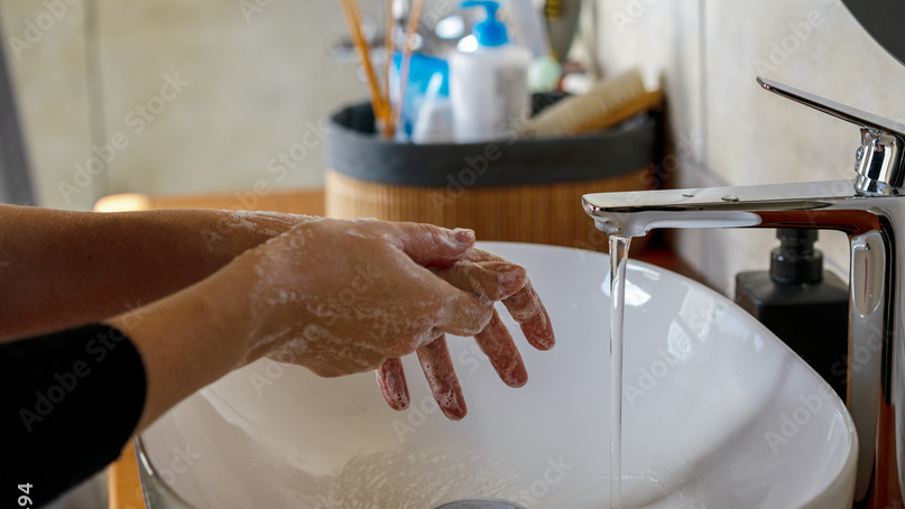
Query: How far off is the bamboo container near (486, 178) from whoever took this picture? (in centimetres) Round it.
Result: The bamboo container near (486, 178) sits about 128cm away.
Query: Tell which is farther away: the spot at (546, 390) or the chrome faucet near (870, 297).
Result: The spot at (546, 390), I'd say.
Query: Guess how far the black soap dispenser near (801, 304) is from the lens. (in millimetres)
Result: Approximately 941mm.
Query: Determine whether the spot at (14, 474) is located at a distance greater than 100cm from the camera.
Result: no
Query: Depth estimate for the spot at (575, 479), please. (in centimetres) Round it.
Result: The camera is 94cm from the spot at (575, 479).
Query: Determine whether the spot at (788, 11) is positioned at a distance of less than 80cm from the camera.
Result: no
